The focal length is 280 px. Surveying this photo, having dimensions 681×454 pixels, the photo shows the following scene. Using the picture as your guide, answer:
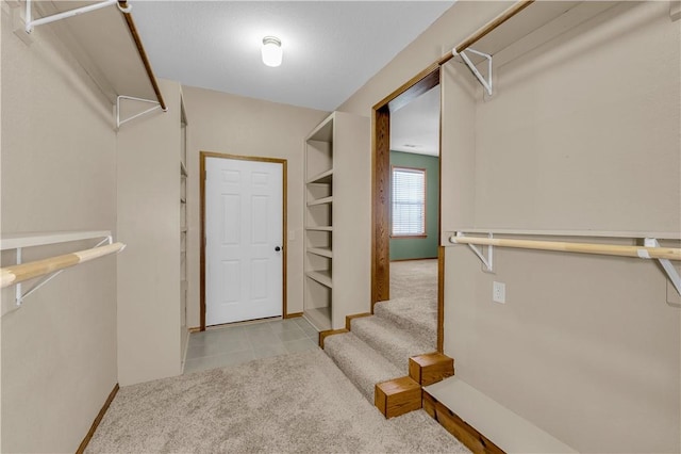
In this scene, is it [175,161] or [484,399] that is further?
[175,161]

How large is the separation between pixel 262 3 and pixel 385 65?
1.29 metres

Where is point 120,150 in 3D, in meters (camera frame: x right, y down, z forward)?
(-1.64, -0.57, 2.13)

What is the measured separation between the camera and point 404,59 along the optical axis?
8.53 ft

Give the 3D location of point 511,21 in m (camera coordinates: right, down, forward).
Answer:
(0.86, -1.03, 1.43)

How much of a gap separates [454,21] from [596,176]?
4.90 ft

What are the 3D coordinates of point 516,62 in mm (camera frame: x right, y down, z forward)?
(1025, -957, 1658)

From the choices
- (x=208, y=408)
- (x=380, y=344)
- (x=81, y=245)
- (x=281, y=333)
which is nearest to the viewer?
(x=81, y=245)

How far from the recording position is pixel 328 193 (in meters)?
3.97

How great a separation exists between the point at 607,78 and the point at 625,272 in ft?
2.84

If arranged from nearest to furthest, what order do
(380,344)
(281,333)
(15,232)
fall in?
(15,232), (380,344), (281,333)

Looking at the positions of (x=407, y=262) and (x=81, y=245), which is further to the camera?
(x=407, y=262)

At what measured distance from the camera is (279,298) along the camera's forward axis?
3.74 meters

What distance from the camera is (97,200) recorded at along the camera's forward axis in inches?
69.8

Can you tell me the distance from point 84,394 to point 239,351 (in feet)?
4.31

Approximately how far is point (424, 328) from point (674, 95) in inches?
74.0

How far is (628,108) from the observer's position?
1.22m

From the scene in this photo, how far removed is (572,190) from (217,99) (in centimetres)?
353

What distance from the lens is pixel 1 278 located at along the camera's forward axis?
64 centimetres

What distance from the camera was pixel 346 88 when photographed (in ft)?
10.9

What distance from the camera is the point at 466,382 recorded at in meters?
1.92

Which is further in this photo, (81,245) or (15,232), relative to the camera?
(81,245)

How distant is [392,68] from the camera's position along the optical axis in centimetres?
276
